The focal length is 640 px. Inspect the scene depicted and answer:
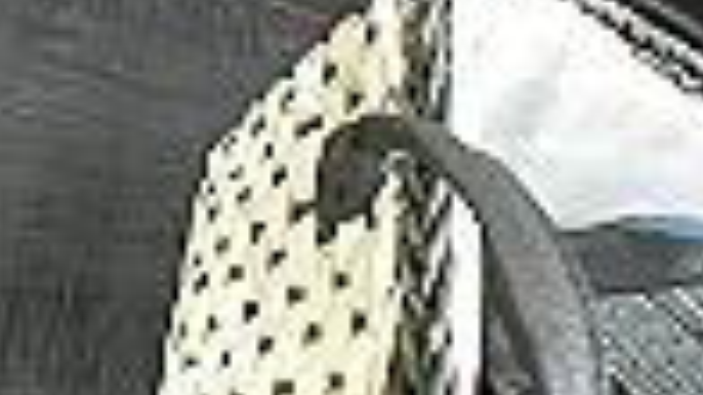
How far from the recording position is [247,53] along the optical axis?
34.67 inches

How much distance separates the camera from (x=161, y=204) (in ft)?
2.547

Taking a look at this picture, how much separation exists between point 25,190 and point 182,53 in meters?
0.253

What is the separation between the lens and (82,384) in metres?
0.684

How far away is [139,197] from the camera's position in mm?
768

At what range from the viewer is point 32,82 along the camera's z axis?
0.745 metres

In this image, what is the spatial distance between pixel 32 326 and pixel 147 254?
0.450 ft

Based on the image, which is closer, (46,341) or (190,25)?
(46,341)

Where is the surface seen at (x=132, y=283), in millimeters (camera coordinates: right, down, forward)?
(-243, 98, 736)

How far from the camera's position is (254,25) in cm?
89.6

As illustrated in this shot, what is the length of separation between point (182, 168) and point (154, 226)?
81 mm

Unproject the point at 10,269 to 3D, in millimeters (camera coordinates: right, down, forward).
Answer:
(-346, 75, 684)

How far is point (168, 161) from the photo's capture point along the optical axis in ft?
2.613

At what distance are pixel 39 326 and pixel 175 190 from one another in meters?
0.211

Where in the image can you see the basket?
(283, 369)

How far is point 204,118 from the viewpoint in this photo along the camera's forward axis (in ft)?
2.732
